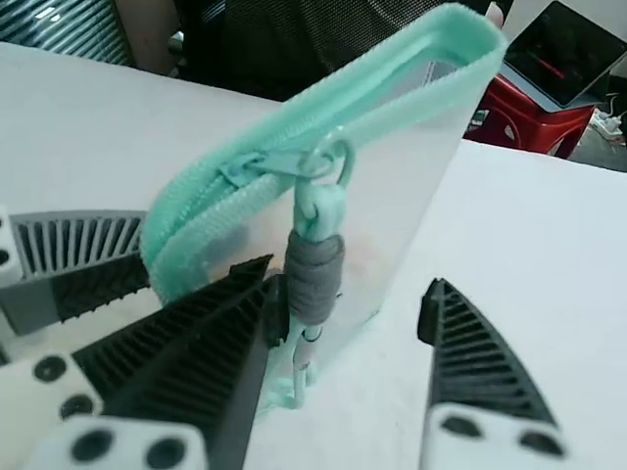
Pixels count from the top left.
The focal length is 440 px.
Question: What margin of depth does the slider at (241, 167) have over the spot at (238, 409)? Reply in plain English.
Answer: 2.3 centimeters more distance.

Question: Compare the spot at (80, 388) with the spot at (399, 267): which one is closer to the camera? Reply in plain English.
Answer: The nearer one is the spot at (80, 388).

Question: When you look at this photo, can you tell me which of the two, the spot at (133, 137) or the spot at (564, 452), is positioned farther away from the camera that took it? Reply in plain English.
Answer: The farther one is the spot at (133, 137).

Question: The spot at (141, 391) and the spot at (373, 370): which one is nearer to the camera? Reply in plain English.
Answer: the spot at (141, 391)

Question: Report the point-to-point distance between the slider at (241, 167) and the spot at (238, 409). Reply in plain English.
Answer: I'd say 5.9 centimeters.

